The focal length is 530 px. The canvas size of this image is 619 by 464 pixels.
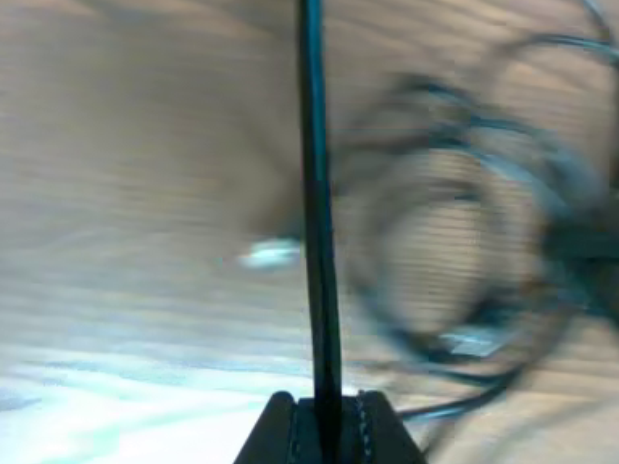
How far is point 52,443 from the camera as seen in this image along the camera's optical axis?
9.23 inches

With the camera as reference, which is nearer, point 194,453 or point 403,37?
point 194,453

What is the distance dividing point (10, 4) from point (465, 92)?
0.23 m

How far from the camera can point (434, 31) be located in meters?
0.29

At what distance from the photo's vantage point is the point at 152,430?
24.3 cm

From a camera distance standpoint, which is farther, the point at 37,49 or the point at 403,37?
the point at 403,37

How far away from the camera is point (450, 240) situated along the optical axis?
0.918 feet

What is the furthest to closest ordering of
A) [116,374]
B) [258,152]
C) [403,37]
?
[403,37]
[258,152]
[116,374]

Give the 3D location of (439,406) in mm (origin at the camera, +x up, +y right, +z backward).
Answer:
(-92, 68, -271)

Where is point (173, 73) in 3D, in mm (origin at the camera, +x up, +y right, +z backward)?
(77, -66, -259)

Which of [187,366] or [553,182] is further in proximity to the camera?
[553,182]

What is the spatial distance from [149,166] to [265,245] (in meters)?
0.07

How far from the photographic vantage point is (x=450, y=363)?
274 mm

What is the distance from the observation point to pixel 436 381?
27.2cm

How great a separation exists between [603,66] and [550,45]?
38 mm

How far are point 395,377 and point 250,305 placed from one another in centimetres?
8.4

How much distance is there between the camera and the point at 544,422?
28.2cm

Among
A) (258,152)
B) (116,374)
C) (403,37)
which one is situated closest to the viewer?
(116,374)

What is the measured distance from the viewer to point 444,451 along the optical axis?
270 mm

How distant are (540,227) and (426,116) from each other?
0.09m

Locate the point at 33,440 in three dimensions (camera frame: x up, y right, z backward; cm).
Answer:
(-9.2, -12.2, -23.3)

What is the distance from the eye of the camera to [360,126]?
0.904ft

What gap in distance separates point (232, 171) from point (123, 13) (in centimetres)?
9.2
